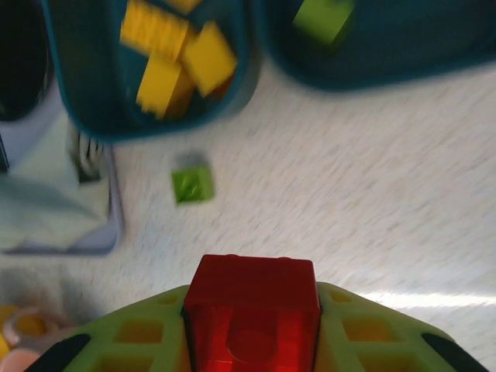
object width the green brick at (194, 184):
3.4 centimeters.
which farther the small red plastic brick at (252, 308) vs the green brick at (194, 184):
The green brick.
